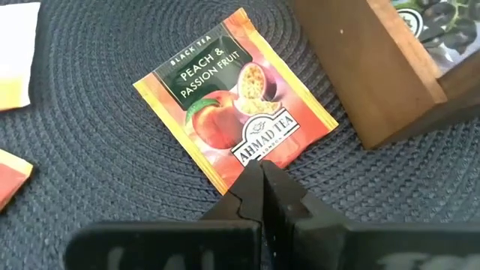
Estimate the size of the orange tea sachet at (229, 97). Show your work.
Actual size ≈ 7.5 cm
Endpoints: (188, 46), (285, 165)
Size in the image = √((285 - 188)² + (165 - 46)²) = 154 px
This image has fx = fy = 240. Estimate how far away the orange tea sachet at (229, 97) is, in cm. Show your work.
Distance from the camera = focal length · actual size / size in the image = 240 · 7.5 / 154 = 11.7 cm
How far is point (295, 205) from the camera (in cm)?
6.7
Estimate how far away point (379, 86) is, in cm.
9.7
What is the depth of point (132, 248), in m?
0.034
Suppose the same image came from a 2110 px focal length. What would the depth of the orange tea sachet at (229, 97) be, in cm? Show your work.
Distance from the camera = focal length · actual size / size in the image = 2110 · 7.5 / 154 = 102.8 cm
